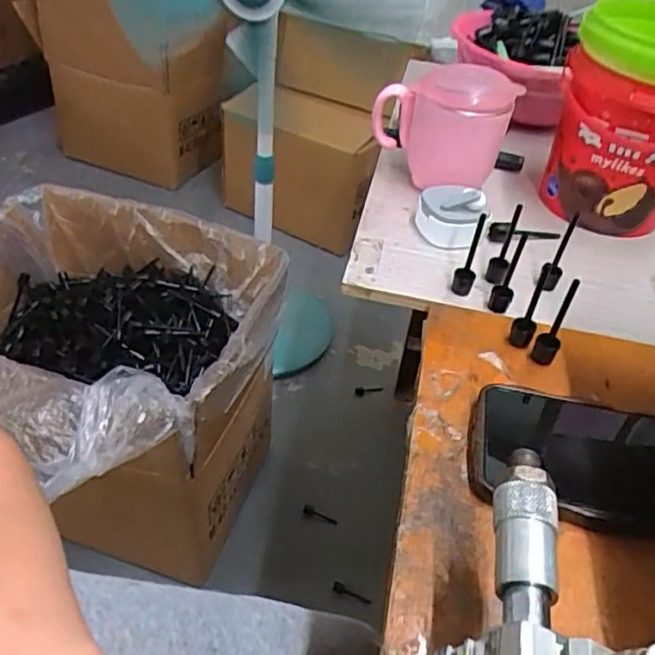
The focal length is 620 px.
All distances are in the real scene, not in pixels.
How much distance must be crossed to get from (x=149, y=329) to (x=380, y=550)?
0.520 m

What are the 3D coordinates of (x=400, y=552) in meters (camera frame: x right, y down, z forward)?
(0.035, 0.108, 0.295)

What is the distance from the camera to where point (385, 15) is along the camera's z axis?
4.684ft

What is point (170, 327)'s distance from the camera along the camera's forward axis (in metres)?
0.909

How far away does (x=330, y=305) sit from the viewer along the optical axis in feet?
4.877

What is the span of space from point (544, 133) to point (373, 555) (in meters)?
0.703

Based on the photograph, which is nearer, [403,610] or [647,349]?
[403,610]

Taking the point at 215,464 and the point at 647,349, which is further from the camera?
the point at 215,464

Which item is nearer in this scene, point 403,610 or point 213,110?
point 403,610

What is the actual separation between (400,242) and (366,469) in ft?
2.445

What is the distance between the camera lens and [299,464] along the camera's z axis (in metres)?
1.159

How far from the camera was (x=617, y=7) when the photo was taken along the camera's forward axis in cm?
49.4

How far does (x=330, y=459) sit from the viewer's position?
118.9 cm

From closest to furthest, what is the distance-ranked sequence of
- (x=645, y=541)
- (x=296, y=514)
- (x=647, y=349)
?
(x=645, y=541), (x=647, y=349), (x=296, y=514)

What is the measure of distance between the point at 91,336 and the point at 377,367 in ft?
2.257

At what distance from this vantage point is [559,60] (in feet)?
2.056

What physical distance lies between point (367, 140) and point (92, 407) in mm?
979

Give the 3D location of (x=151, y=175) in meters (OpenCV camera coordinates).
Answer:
(-0.531, -0.458, 1.878)

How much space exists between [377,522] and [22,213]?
0.769 meters

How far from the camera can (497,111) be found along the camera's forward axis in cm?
48.4

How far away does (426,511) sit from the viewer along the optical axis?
1.018ft

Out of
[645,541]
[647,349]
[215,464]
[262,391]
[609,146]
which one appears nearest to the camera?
[645,541]

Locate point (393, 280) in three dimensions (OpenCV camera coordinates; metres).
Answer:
(0.049, -0.035, 0.457)
